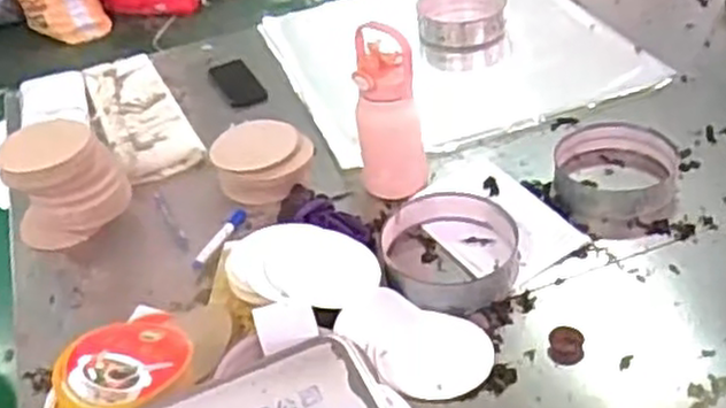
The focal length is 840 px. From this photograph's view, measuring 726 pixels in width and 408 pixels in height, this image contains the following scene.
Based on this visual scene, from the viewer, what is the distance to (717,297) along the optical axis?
3.549 ft

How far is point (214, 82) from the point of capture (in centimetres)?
163.5

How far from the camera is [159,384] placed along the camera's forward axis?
2.858 feet

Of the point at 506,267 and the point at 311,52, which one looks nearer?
the point at 506,267

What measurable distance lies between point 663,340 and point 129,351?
24.90 inches

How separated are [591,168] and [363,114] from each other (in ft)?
1.191

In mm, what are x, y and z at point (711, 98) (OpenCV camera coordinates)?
(585, -177, 1417)

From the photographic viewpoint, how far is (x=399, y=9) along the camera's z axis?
1.695 m

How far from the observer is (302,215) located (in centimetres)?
122.2

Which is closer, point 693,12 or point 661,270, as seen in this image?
point 661,270

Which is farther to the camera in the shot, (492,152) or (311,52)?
(311,52)

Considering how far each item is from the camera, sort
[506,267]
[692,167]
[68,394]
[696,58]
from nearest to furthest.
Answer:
[68,394] < [506,267] < [692,167] < [696,58]

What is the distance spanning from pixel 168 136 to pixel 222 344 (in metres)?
0.533

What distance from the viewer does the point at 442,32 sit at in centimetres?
161.8

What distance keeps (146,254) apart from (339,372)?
667mm

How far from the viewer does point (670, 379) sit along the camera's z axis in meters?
0.983

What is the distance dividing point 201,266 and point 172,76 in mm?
623

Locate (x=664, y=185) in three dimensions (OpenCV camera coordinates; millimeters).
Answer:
(443, -27, 1238)

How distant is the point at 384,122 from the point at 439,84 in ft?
1.466

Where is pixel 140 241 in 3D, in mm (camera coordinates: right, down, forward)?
(-338, 58, 1277)

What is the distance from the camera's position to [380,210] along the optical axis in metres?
1.273

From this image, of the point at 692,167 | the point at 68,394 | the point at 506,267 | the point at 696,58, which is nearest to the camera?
the point at 68,394

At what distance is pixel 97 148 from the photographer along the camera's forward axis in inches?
48.19
